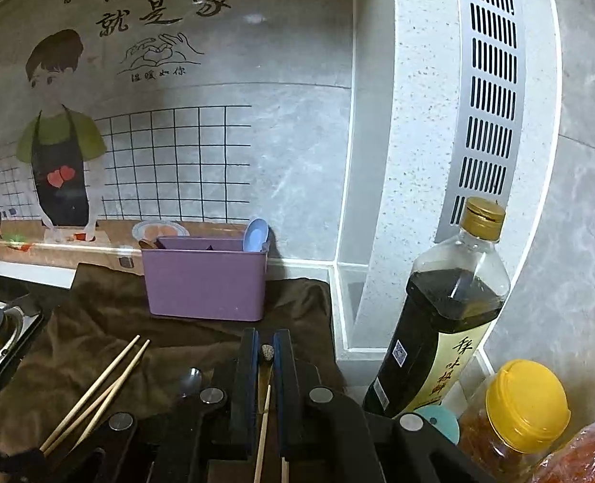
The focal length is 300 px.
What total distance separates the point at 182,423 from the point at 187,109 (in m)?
0.438

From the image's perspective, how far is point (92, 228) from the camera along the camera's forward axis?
19.06 inches

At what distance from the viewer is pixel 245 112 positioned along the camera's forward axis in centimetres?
39.9

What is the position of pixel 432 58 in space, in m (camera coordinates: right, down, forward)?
(0.115, -0.152, 0.192)

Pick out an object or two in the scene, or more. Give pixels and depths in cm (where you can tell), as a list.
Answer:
- metal spoon [191, 380]: 31.6 cm
- blue spoon [256, 234]: 45.1 cm
- dark sauce bottle [435, 320]: 19.9 cm
- red bag [593, 478]
- yellow-lidded jar [522, 411]
- purple box [206, 277]: 39.3 cm

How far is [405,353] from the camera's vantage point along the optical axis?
0.238 metres

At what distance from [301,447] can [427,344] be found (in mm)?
186

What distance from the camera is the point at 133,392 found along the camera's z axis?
0.945ft

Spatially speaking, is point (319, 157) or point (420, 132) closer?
point (420, 132)

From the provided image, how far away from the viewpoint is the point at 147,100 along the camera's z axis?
38.2cm

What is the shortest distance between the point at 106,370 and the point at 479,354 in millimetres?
506

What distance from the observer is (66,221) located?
1.561 ft

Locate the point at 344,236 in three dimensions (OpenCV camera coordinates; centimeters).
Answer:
(7.2, -0.8, 45.0)

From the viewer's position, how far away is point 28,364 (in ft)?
0.870

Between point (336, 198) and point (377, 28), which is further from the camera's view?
point (336, 198)

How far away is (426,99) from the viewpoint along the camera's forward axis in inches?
8.23

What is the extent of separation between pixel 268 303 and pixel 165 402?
22.5 cm

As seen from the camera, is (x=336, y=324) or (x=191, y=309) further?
(x=191, y=309)
